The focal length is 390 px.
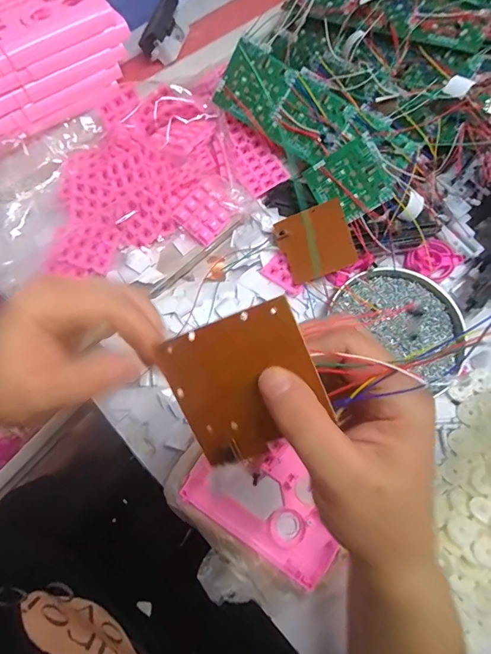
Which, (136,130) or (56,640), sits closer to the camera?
(56,640)

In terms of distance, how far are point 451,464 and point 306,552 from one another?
0.539ft

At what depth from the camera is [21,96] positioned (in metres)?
0.414

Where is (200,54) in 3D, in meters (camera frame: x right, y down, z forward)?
(-0.056, -0.342, 0.491)

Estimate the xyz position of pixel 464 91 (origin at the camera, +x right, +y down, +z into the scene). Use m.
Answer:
(0.202, -0.218, 0.361)

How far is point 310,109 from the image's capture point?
0.412 metres

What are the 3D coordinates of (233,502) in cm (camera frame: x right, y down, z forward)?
(-1.1, 15.5, 34.4)

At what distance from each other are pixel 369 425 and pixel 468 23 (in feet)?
1.389

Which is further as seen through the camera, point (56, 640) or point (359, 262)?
point (359, 262)

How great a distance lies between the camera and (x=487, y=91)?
0.372m

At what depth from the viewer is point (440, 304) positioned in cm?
40.4

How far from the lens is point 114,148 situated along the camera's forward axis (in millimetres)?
415

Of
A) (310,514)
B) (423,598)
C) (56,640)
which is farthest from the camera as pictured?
(310,514)

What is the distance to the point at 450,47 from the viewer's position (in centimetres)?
38.2

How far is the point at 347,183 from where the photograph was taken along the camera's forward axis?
1.313 ft

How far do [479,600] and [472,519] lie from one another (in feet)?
0.208

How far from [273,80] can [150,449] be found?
0.401m

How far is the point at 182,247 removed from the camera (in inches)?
16.68

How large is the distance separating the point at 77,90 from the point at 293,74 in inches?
9.47

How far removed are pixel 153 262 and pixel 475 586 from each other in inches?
16.63

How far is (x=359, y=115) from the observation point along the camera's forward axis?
40.2cm

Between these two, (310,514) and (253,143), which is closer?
(310,514)

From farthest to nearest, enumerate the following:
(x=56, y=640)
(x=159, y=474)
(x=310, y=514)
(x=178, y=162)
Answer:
(x=178, y=162), (x=159, y=474), (x=310, y=514), (x=56, y=640)
